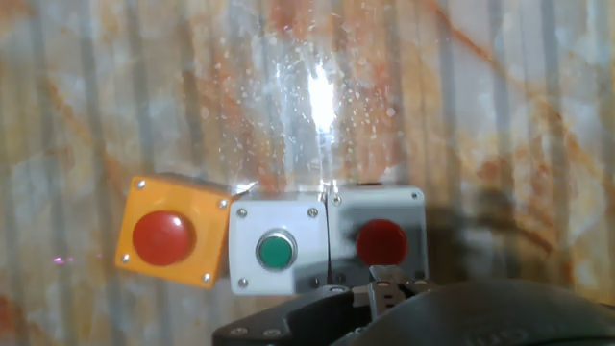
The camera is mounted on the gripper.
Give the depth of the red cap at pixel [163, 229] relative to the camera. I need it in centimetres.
31.2 cm
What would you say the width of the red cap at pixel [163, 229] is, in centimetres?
4.1 cm
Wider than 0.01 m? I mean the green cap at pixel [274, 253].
Yes
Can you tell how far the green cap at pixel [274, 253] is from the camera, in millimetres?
312 mm
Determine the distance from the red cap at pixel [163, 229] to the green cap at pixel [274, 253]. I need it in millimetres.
81 mm
